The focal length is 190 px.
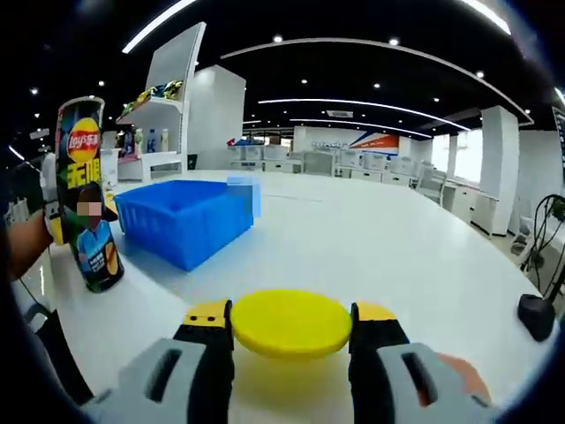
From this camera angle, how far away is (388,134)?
5471 mm

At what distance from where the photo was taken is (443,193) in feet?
6.529

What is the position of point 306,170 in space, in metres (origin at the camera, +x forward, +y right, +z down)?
(2.458, 0.195, -0.573)

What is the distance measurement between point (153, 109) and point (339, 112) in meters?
5.708

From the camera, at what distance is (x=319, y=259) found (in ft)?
0.766

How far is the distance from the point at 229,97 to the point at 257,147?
131.1 centimetres

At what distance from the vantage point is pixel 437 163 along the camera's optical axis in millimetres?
4636

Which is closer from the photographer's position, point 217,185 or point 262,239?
point 262,239

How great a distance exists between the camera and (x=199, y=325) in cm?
6.8

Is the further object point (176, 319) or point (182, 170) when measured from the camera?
point (182, 170)

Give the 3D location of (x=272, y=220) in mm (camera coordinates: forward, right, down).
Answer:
(360, -39, 15)

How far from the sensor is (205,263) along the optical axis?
206mm

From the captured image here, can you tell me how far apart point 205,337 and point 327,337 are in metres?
0.055

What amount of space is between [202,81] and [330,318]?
3486 millimetres

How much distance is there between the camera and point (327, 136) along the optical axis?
5822mm

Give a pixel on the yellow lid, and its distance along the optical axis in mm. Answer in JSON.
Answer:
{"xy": [291, 323], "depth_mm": 81}

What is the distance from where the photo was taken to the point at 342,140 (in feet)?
19.066

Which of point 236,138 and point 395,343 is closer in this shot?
point 395,343
